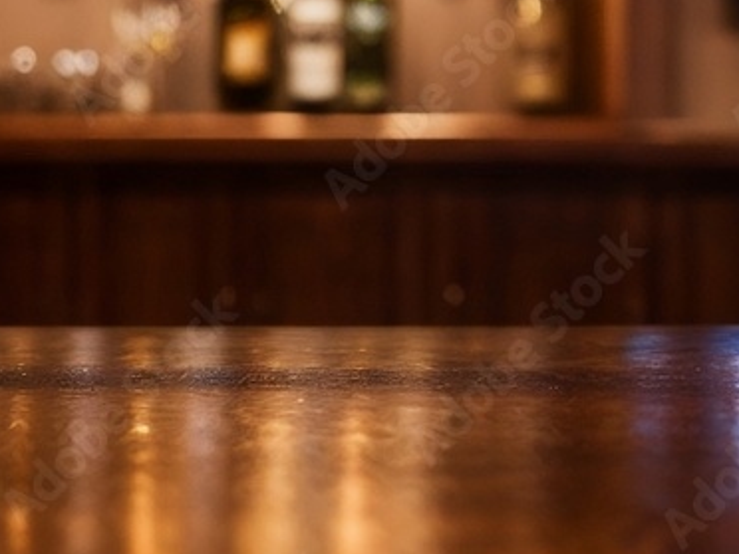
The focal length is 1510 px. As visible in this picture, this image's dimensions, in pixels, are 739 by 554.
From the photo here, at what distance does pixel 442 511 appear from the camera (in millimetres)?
364

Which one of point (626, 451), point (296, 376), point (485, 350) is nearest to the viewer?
point (626, 451)

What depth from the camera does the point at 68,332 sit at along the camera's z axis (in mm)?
865

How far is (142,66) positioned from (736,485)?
2.77 metres

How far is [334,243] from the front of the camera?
2812 millimetres

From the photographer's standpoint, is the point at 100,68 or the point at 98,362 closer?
the point at 98,362

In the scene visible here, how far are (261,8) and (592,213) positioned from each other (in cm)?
83

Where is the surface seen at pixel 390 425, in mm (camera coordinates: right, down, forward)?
(7, 49, 494)

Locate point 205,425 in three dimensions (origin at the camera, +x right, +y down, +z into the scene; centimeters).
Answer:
(-5, 5, 49)

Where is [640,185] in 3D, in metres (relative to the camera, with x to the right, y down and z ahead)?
(0.51, -0.17, 2.85)

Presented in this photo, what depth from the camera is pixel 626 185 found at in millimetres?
2845

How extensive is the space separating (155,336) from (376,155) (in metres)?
1.93

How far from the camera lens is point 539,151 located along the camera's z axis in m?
2.79

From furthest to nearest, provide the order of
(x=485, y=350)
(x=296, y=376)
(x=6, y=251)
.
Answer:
(x=6, y=251) > (x=485, y=350) > (x=296, y=376)

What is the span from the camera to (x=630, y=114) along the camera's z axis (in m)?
3.04

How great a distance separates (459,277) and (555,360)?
2150 millimetres

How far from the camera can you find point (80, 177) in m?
2.77

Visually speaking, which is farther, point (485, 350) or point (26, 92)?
point (26, 92)

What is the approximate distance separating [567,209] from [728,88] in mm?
775

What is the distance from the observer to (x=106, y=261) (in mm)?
2800

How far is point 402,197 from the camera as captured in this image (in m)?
2.81

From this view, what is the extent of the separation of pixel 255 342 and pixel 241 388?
0.22m

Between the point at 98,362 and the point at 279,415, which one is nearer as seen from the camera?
the point at 279,415
